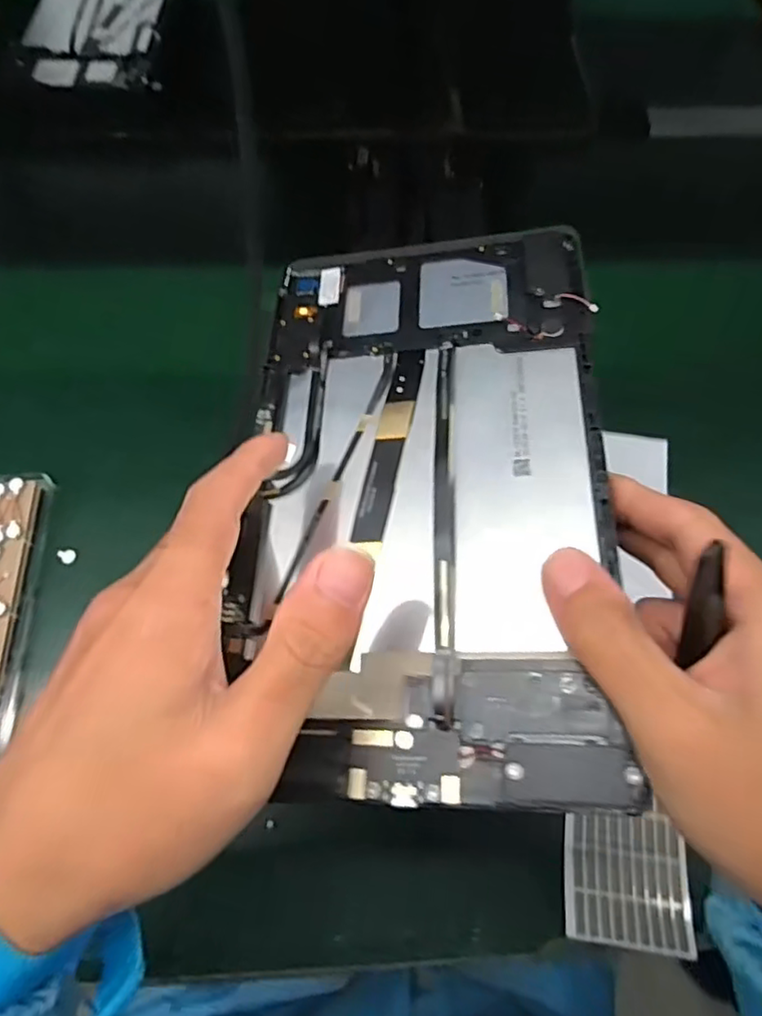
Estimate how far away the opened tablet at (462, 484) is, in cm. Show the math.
Endpoints: (447, 241), (447, 808)
True size: about 23.5 cm
Size in the image = 808 - 241 = 567 px
Focal length: about 620 px
Depth = focal length * true size / size in the image = 620 * 23.5 / 567 = 25.7 cm
